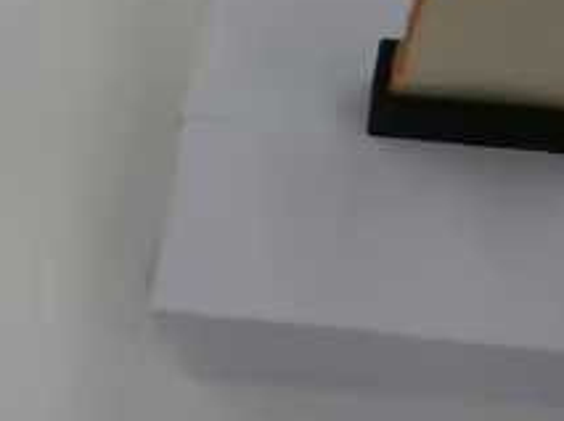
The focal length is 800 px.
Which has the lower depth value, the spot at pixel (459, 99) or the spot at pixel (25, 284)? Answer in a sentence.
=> Of the spot at pixel (459, 99) and the spot at pixel (25, 284), nearest the camera position is the spot at pixel (459, 99).
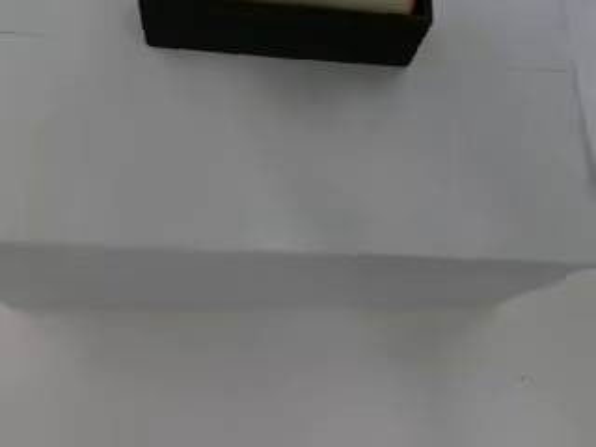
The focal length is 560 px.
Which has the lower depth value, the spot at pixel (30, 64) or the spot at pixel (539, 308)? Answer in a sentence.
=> Of the spot at pixel (30, 64) and the spot at pixel (539, 308), nearest the camera position is the spot at pixel (30, 64).
